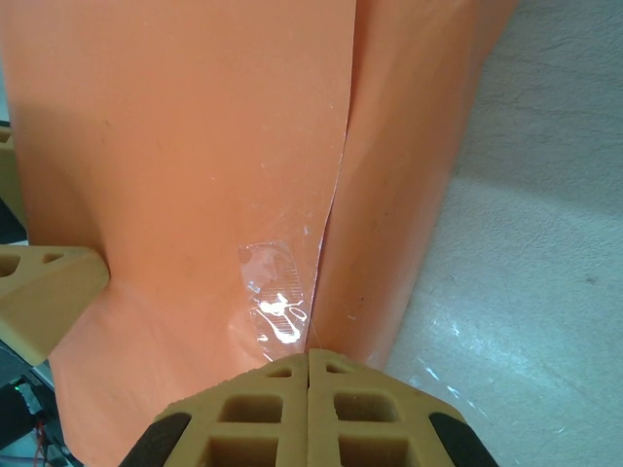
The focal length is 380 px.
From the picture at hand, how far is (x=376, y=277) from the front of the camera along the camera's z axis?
8.8 centimetres

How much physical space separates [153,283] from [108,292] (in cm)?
3.2

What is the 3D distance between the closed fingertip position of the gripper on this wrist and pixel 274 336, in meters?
0.012

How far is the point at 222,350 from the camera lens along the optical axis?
0.360 ft

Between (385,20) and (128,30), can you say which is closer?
(385,20)

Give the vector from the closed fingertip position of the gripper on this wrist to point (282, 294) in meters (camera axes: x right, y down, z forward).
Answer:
(-0.007, -0.019, -0.005)

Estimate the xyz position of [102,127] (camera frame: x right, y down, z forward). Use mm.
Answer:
(-64, -32, 118)

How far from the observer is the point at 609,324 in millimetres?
117

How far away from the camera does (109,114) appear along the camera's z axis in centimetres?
11.5

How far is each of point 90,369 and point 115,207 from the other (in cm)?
8.4

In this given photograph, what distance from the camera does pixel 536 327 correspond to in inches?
5.08

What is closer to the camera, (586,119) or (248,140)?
(248,140)

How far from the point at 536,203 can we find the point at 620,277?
0.031 m

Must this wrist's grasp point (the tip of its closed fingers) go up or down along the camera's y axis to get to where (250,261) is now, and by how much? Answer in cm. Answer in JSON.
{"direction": "up", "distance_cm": 2.7}

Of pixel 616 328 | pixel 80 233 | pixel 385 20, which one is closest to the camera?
pixel 385 20

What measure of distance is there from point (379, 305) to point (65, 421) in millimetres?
189

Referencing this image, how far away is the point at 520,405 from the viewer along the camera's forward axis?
13.9 cm

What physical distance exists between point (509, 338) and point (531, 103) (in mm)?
79

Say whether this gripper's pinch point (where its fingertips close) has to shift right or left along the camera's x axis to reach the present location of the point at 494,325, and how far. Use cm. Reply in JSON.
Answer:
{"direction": "right", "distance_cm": 6.6}

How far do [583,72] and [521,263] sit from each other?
5.9cm

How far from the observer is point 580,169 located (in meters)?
0.111

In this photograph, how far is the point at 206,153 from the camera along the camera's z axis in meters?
0.095

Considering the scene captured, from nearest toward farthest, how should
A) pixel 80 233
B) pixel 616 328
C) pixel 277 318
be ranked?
pixel 277 318
pixel 616 328
pixel 80 233

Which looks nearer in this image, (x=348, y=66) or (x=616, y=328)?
(x=348, y=66)

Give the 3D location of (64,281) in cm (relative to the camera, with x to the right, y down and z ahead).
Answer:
(-8.2, 1.7, 12.7)

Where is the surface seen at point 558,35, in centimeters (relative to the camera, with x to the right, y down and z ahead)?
(6.9, -5.4, 10.6)

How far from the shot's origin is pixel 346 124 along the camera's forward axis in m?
0.072
